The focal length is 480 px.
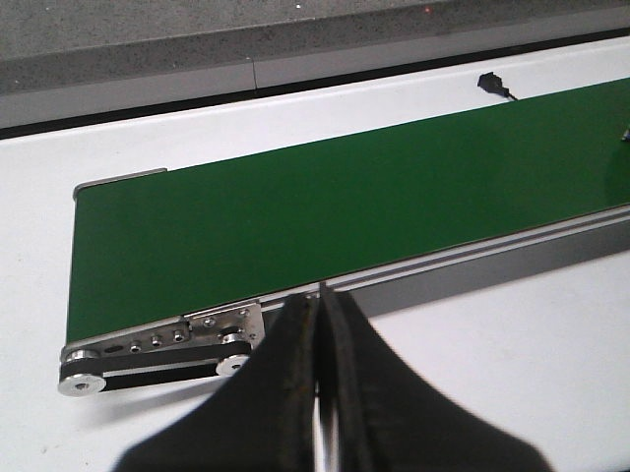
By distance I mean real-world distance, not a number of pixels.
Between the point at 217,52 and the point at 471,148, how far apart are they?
1.026 ft

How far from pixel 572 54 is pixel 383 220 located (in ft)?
1.59

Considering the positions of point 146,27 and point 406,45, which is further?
point 406,45

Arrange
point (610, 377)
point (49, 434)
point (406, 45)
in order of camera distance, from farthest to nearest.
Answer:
point (406, 45) > point (610, 377) > point (49, 434)

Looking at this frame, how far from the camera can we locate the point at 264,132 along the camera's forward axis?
0.58 meters

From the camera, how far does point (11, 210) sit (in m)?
0.50

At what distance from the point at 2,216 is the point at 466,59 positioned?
0.59 meters

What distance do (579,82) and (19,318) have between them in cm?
69.1

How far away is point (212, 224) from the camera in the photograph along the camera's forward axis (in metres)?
0.39

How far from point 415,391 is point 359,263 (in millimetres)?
293

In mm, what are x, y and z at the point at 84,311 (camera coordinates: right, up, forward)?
(-160, -66, 337)

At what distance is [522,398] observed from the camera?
36.4 centimetres

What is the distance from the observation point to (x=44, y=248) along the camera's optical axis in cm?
46.3

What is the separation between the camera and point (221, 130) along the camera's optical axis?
1.918ft

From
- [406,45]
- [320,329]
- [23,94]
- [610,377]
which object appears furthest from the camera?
[406,45]

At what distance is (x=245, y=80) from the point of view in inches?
24.01

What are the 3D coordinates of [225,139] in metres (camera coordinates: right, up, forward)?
(-0.106, 0.091, 0.573)

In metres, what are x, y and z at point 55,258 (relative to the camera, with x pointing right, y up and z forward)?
(-0.242, -0.039, 0.455)

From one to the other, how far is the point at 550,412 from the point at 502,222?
143 mm

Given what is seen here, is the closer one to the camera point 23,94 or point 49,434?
point 49,434

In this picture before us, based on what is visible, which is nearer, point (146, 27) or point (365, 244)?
point (365, 244)

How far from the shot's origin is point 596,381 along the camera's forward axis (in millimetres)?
372

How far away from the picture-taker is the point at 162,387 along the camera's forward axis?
374mm
